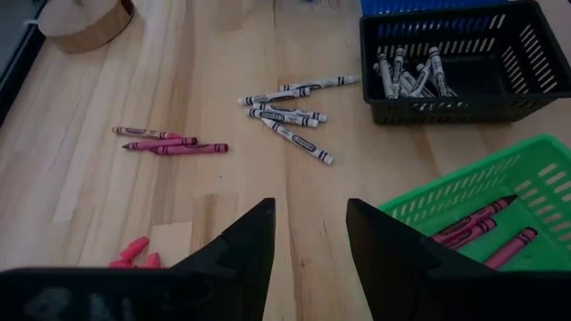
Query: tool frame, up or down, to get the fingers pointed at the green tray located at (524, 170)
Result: Down.
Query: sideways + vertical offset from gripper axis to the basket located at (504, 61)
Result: 0.205 metres right / 0.053 metres up.
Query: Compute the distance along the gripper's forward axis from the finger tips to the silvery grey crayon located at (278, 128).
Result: Around 0.197 metres.
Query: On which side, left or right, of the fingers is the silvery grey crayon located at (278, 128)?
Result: Left.
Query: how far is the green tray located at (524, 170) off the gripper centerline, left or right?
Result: 0.169 metres right.
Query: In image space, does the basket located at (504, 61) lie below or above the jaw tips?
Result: Above.
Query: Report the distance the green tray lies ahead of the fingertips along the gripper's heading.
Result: Around 0.106 metres.
